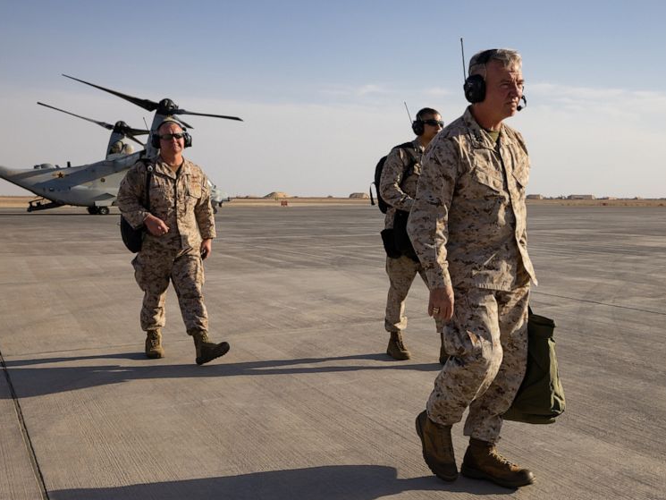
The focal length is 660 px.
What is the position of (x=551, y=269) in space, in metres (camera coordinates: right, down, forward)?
(3.96, 0.36, 11.89)

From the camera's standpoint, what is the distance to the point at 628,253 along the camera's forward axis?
48.5 feet

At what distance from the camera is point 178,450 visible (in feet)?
12.4

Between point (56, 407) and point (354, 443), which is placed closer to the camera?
point (354, 443)

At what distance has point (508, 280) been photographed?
10.7 ft

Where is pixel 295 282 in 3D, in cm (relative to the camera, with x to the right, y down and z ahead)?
(-59, 51, 1042)

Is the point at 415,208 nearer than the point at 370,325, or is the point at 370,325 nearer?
the point at 415,208

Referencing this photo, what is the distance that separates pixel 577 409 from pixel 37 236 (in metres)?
18.1

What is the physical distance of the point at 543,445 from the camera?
380cm

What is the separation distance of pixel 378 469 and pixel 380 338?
3.14 metres

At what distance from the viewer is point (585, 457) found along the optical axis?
11.8ft

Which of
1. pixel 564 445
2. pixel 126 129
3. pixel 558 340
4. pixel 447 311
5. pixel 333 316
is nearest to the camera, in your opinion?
pixel 447 311

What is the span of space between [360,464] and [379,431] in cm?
52

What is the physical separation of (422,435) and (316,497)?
2.15 ft

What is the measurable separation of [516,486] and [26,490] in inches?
94.8

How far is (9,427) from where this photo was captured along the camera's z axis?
4.14 metres

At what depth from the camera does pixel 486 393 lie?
11.3 ft

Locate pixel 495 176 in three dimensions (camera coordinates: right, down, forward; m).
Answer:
(0.82, -0.37, 3.30)

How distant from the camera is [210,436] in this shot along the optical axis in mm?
3993

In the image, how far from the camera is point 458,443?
12.9 feet

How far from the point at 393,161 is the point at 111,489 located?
3.40 metres

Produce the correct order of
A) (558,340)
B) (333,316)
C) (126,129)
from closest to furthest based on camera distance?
1. (558,340)
2. (333,316)
3. (126,129)

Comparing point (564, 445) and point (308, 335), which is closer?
point (564, 445)
